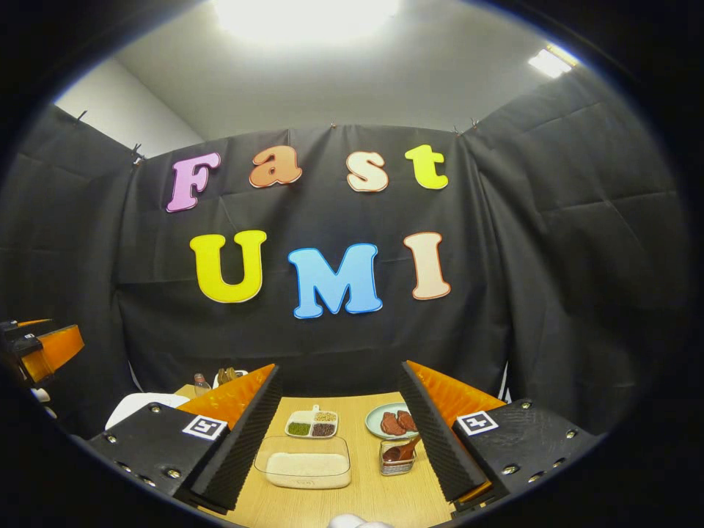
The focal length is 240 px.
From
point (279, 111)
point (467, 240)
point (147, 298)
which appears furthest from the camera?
point (279, 111)

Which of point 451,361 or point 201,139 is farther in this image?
point 201,139

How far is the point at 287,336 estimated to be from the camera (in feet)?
2.75

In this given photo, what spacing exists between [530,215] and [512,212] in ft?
0.39

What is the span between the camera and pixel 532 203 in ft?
2.44

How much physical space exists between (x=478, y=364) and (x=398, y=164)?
111.1 centimetres

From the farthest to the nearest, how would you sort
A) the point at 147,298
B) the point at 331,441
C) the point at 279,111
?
1. the point at 279,111
2. the point at 147,298
3. the point at 331,441

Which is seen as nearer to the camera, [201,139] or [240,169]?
[240,169]

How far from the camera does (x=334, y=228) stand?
92.4 cm

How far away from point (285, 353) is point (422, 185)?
3.338 feet

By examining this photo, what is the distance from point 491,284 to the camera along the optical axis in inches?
36.60

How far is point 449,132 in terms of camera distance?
3.755 ft

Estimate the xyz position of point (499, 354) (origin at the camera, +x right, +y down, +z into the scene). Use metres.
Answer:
(0.673, 0.454, 0.836)

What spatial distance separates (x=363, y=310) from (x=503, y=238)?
72.8 centimetres

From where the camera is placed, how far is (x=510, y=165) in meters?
0.83

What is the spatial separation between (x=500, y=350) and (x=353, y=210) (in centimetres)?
96.0

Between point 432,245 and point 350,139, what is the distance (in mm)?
696

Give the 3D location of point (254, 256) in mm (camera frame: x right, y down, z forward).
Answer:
(-365, -34, 840)

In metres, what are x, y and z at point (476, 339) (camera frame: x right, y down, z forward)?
(0.550, 0.372, 0.885)

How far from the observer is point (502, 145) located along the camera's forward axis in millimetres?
855

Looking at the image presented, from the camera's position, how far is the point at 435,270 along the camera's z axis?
0.95 meters

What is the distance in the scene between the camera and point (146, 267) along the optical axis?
28.19 inches
